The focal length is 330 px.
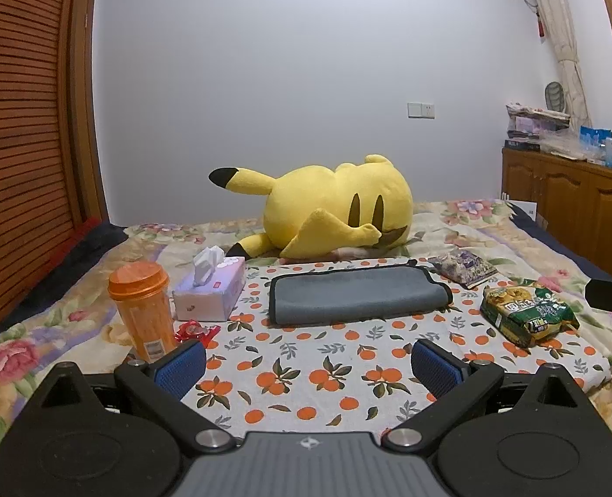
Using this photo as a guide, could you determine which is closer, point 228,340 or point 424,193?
point 228,340

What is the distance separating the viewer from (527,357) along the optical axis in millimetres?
357

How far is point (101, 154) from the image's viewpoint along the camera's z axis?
1730mm

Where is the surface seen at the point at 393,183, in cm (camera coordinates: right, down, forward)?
(22.2, -16.8, 79.5)

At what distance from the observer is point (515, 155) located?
1.676 m

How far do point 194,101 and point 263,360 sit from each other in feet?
5.652

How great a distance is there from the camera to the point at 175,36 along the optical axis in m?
1.528

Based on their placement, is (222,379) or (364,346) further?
(364,346)

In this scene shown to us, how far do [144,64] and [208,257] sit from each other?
5.785 feet

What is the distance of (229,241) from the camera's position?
0.989 metres

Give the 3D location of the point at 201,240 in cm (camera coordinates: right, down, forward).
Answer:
(-33.4, -2.7, 99.9)

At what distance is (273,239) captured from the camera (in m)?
0.844

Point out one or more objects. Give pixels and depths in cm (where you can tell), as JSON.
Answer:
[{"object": "towel", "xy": [356, 297], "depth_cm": 53.8}, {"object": "cup", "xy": [144, 310], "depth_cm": 35.8}, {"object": "cupboard", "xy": [579, 210], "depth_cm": 116.4}, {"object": "sheet", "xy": [330, 380], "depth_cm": 37.1}, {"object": "plush toy", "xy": [334, 210], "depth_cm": 78.9}, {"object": "slatted door", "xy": [7, 140]}]

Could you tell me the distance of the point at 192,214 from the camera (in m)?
1.898

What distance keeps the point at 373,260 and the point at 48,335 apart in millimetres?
697

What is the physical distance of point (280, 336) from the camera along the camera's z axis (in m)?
0.470

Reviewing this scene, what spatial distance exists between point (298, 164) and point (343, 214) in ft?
3.668
